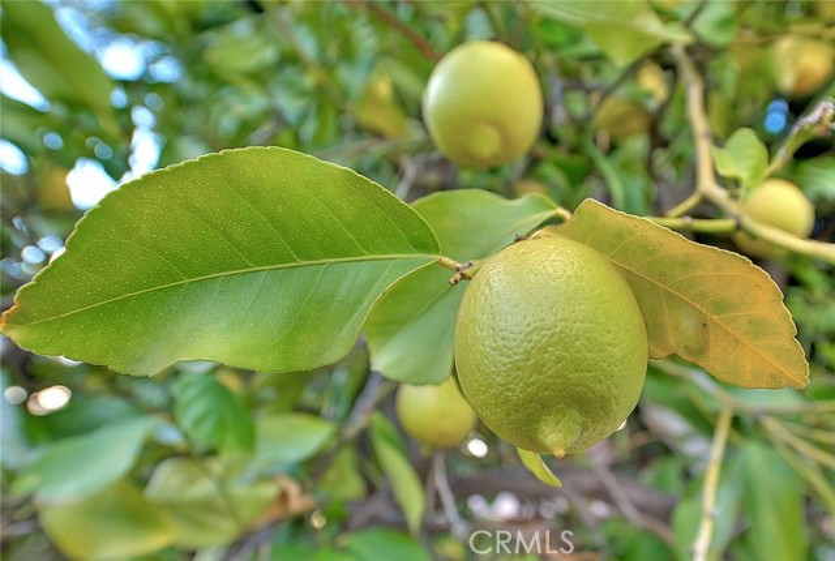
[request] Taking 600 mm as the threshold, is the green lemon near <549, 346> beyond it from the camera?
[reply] No.
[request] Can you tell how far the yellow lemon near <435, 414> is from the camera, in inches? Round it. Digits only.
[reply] 23
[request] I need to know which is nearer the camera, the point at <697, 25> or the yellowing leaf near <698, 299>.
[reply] yellowing leaf near <698, 299>
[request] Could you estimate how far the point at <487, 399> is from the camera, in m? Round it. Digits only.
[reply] 0.30
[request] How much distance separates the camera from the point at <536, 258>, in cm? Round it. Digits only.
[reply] 30
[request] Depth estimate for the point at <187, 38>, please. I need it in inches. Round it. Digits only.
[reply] 32
